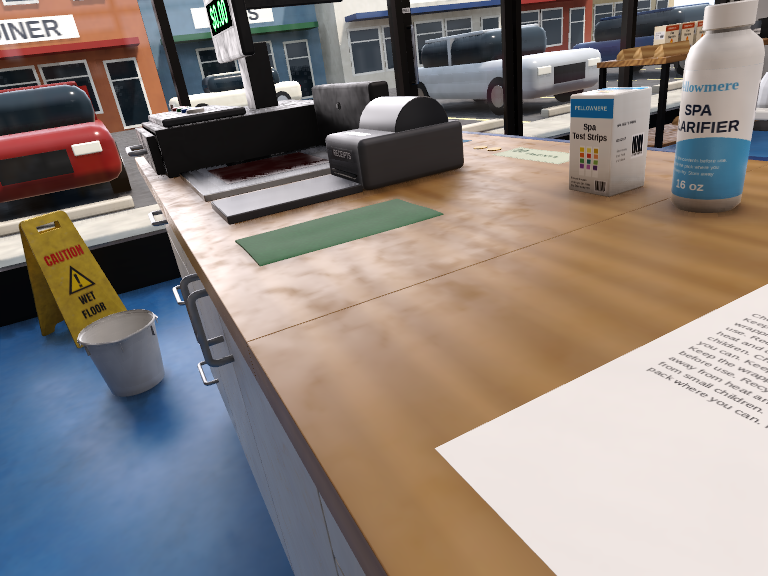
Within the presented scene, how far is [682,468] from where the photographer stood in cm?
21.5

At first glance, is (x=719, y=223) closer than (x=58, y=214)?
Yes

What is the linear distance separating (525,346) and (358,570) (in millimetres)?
215

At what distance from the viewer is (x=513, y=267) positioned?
430 mm

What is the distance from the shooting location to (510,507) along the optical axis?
8.20 inches

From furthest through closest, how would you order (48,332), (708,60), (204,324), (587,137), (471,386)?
1. (48,332)
2. (204,324)
3. (587,137)
4. (708,60)
5. (471,386)

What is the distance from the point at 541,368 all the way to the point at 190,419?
175.8 cm

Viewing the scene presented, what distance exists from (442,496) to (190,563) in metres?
1.306

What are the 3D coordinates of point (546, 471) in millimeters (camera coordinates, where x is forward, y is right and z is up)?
(223, 71, -81)

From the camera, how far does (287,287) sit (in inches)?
17.84

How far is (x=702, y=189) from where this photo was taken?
0.481 m

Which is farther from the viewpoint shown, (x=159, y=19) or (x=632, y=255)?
(x=159, y=19)

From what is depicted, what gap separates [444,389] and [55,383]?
2.391 metres

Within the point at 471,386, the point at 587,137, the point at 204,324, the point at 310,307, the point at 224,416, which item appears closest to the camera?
the point at 471,386

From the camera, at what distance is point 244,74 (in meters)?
1.291

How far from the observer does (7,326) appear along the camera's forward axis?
110.72 inches

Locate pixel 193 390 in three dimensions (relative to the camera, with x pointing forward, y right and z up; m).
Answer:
(1.982, -0.742, -0.399)

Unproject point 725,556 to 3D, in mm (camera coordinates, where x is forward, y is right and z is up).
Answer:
(178, 120, -94)

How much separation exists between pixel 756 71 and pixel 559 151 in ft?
1.328

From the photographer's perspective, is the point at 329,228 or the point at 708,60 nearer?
the point at 708,60

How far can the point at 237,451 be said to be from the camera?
1623mm

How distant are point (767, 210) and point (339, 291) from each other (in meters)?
0.407

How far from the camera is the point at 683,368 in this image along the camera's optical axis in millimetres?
277
